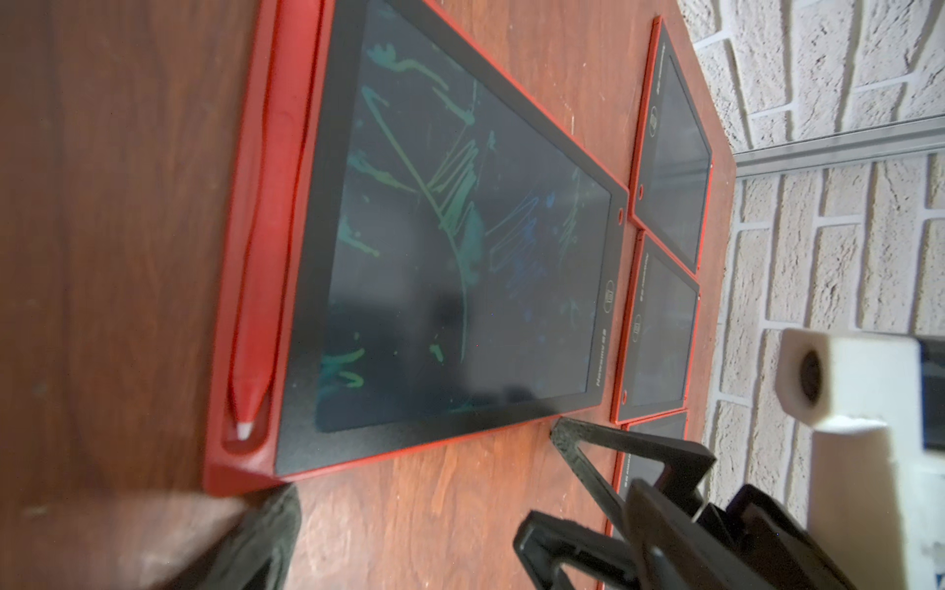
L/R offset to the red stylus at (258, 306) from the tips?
left by 4.9 cm

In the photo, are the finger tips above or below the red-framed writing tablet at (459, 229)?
below

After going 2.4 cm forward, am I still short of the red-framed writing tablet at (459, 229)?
yes

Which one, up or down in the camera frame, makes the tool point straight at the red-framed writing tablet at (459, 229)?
up

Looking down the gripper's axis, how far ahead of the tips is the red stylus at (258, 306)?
roughly 0.8 cm

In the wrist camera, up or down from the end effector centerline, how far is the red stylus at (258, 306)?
up by 5.2 cm

